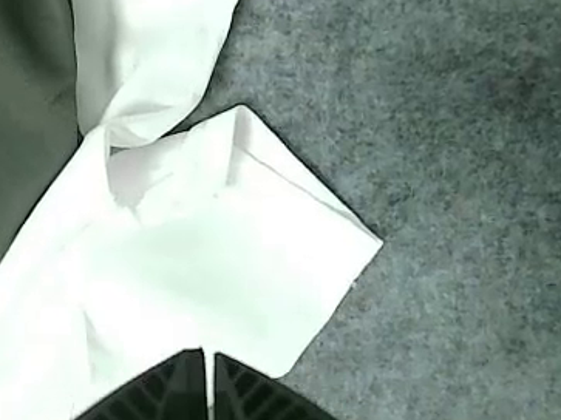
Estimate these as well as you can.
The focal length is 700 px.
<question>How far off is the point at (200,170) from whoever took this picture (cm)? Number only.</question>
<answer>22.6</answer>
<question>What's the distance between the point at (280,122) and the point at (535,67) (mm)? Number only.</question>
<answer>86</answer>
